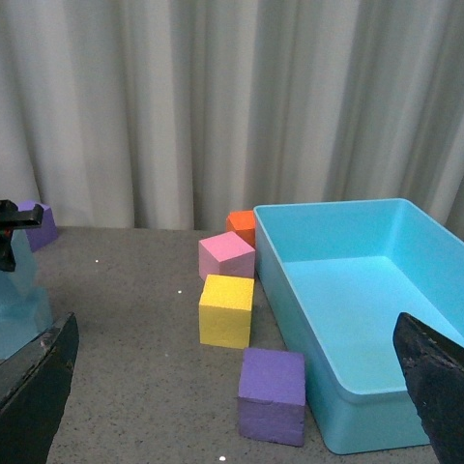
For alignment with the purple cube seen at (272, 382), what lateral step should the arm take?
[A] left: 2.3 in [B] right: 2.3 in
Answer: B
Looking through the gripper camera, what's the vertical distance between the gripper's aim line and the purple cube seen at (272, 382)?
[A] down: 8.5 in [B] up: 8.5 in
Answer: A
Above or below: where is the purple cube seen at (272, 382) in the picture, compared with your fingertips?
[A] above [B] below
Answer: B
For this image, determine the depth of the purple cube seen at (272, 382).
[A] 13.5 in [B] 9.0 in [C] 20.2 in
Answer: A
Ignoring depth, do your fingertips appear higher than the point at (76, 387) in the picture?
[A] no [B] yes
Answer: B
